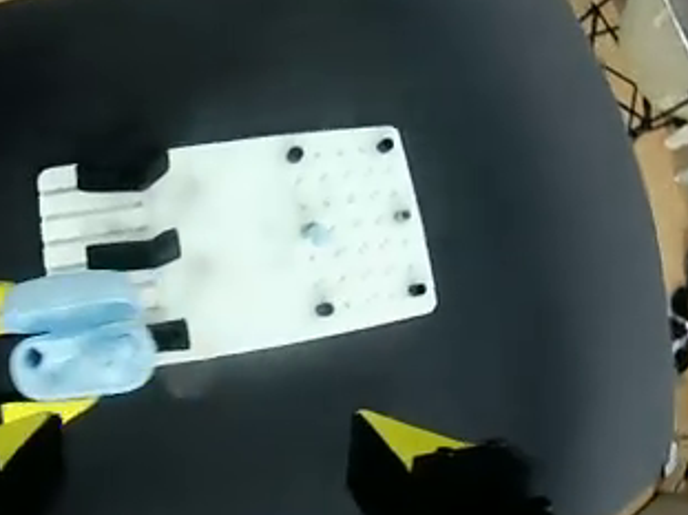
Which would the camera see as farther away: the earbud case at (76, 343) or the spot at (563, 505)?
Answer:
The spot at (563, 505).
Tell me the distance from the viewpoint to the spot at (111, 372). I need it in mm.
Answer:
134 mm.
What's the z-distance of the spot at (65, 334) from the camera? I need it in mm.
Answer:
131 mm.
Camera-to-spot at (366, 348) range? I need it in mm.
Answer:
362 mm.
For this photo, is the spot at (498, 45) or the spot at (111, 5) closer to the camera?
Answer:
The spot at (111, 5).
How far apart, point to point, are the earbud case at (76, 343) and the spot at (366, 348)? I need it in mm.
Answer:
256 mm.
how far apart the spot at (563, 505) and the spot at (217, 264)
I need it in mm.
Answer:
439 mm.
